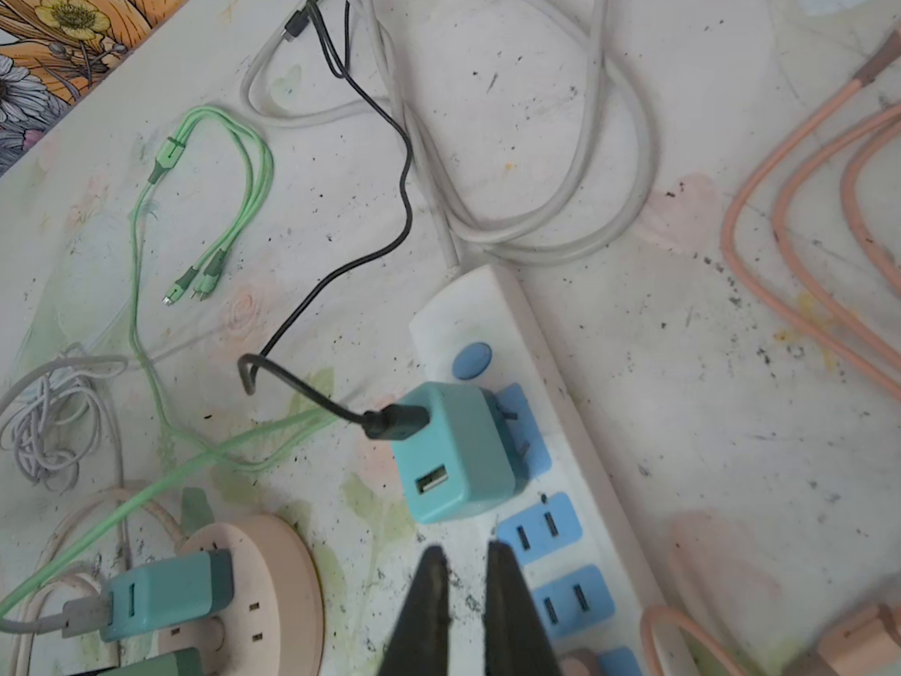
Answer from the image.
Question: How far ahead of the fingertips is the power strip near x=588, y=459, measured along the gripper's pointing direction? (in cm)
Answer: 8.8 cm.

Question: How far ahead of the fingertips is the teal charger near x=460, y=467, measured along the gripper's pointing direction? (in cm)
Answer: 6.2 cm.

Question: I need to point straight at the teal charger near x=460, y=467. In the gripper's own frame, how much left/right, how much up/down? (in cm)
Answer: Right: 0.1 cm, then down: 4.0 cm.

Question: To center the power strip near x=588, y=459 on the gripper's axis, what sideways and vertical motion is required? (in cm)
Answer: Right: 5.0 cm, then down: 6.3 cm.

